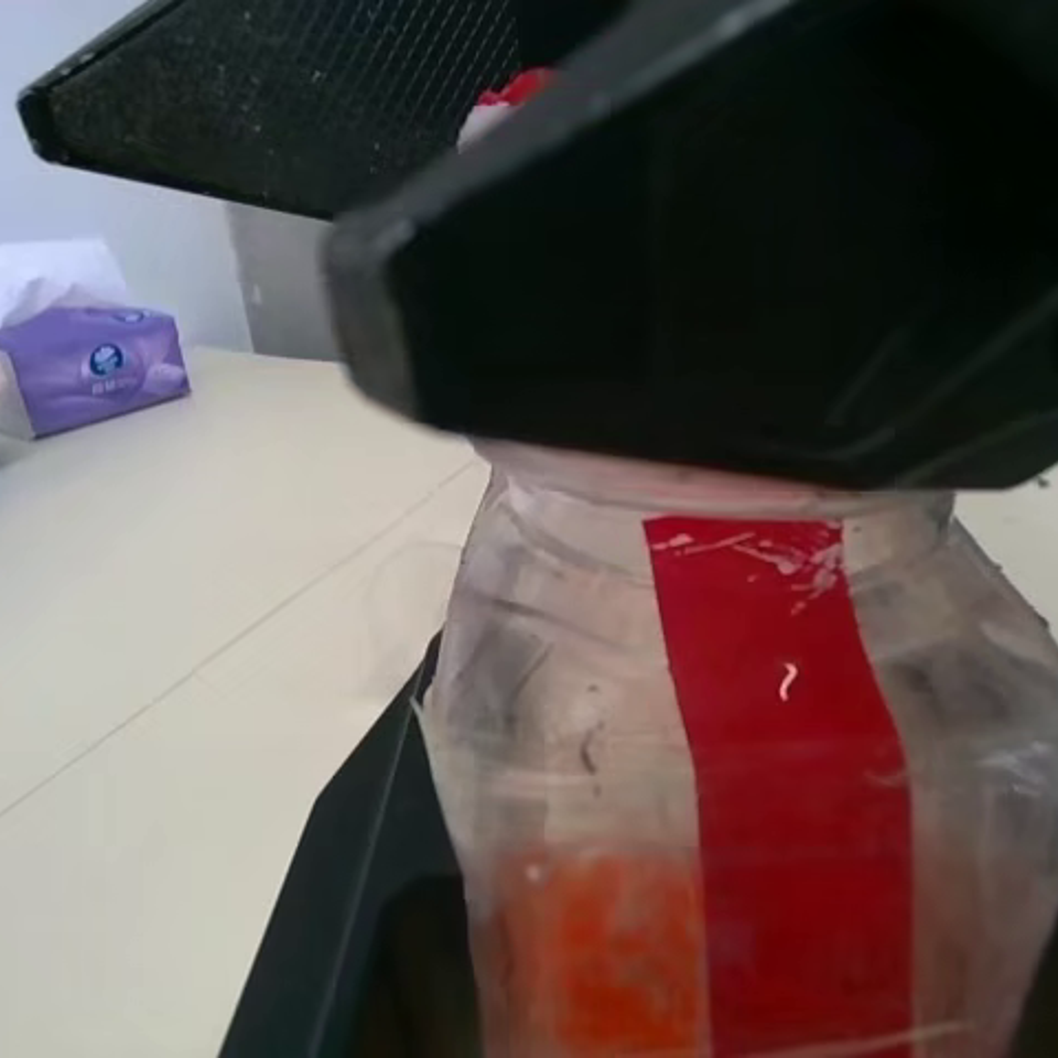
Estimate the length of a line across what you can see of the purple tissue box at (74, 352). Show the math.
Physical span: about 7.9 cm
Endpoints: (64, 310), (92, 421)
Span in pixels = sqrt((92 - 64)^2 + (421 - 310)^2) = 114 px
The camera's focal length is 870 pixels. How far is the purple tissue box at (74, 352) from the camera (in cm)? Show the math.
Distance from the camera = focal length * physical span / span in pixels = 870 * 7.9 / 114 = 60.3 cm
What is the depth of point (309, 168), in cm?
9.2
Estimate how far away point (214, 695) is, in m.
0.32
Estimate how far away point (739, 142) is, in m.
0.05
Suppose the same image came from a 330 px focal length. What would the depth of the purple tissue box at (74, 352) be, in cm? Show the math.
Distance from the camera = focal length * physical span / span in pixels = 330 * 7.9 / 114 = 22.9 cm
